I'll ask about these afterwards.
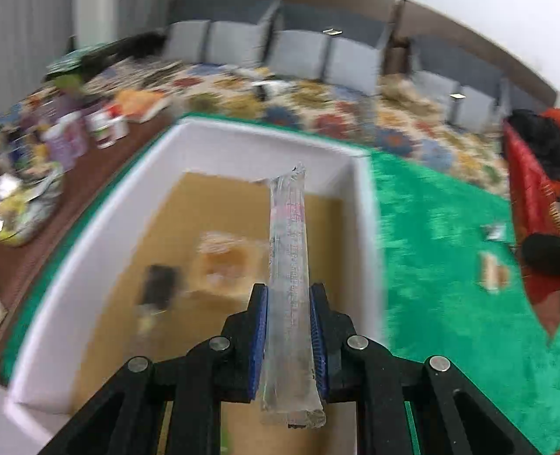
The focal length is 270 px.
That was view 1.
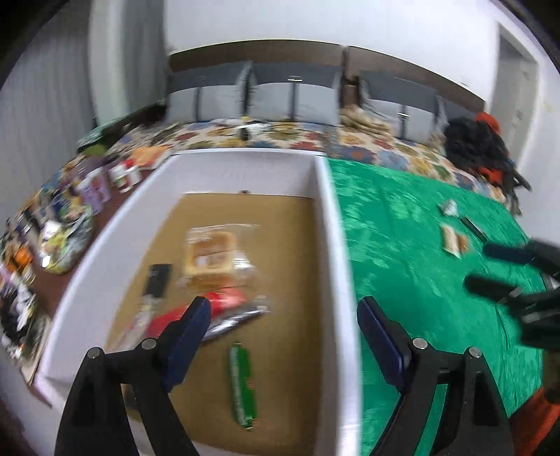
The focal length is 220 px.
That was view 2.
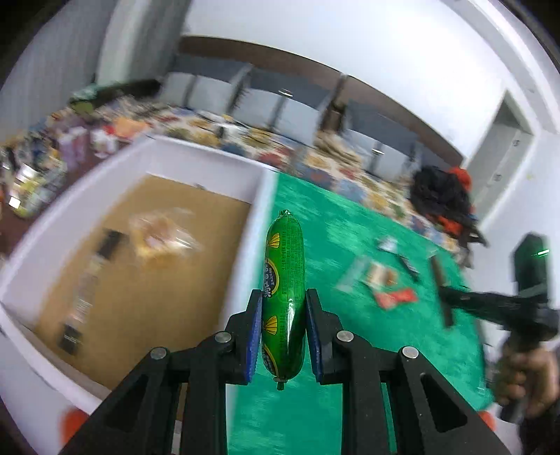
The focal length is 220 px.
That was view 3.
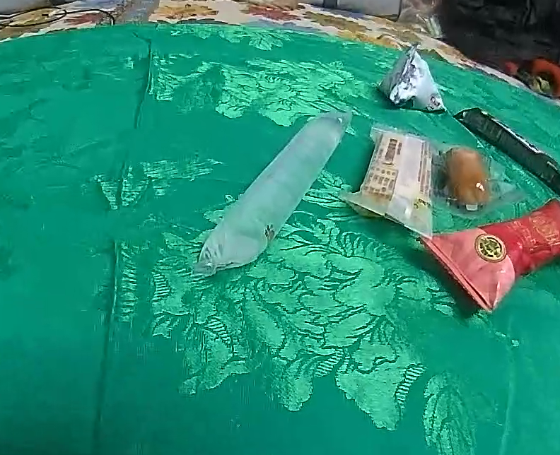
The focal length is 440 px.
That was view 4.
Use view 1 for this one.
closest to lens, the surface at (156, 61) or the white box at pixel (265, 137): The white box at pixel (265, 137)
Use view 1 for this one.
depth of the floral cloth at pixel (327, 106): 0.947 m
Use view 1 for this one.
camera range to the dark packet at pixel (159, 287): 0.306 m
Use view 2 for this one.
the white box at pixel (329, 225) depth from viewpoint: 0.244 m
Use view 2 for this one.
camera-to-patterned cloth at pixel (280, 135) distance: 0.942 m
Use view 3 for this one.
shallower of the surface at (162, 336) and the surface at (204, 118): The surface at (162, 336)
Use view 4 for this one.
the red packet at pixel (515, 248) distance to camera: 0.173 m
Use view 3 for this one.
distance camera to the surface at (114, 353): 0.181 m
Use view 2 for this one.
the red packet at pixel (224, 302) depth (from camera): 0.249 m
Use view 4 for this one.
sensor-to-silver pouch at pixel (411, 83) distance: 0.320 m
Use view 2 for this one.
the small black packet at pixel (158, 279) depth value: 0.277 m
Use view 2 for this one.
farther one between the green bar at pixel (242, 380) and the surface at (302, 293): The surface at (302, 293)
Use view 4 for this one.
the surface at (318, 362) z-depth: 0.135 m
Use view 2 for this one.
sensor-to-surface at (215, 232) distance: 0.284 m
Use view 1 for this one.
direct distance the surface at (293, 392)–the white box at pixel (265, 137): 0.375 m
